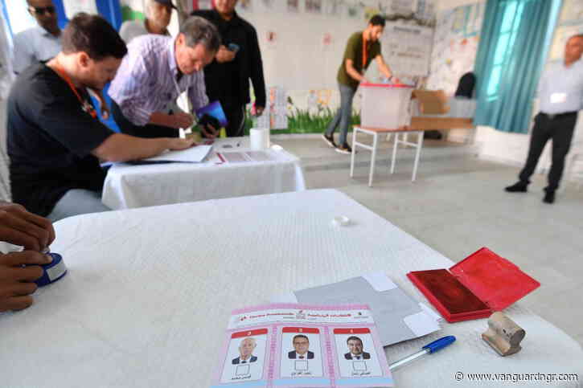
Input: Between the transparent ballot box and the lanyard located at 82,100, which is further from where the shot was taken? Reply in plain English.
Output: The transparent ballot box lies farther out.
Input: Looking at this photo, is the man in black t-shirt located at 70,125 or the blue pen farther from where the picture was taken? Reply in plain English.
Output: That would be the man in black t-shirt.
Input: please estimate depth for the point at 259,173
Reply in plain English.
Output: 134 cm from the camera.
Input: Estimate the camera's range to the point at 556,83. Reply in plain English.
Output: Maybe 265 cm.
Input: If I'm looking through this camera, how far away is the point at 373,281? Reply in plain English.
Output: That's 65 cm.
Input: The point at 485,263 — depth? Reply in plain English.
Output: 67 cm from the camera.
